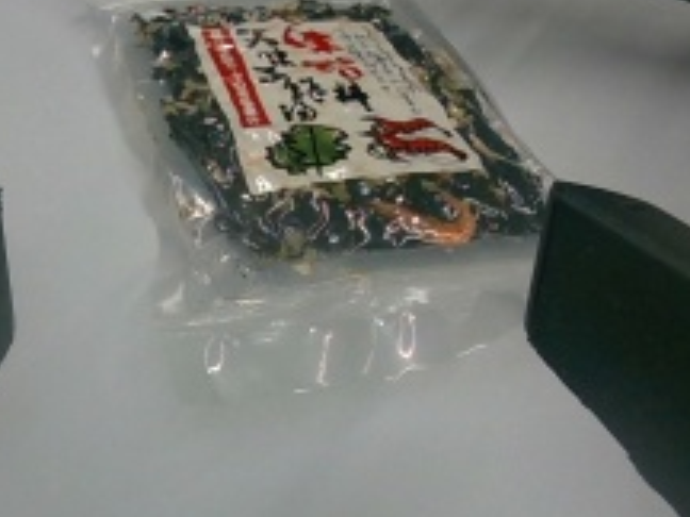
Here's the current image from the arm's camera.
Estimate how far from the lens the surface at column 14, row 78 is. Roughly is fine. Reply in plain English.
I'd estimate 30 centimeters.
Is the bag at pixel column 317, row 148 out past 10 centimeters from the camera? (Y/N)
Y
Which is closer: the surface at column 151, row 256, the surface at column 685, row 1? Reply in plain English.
The surface at column 151, row 256 is in front.
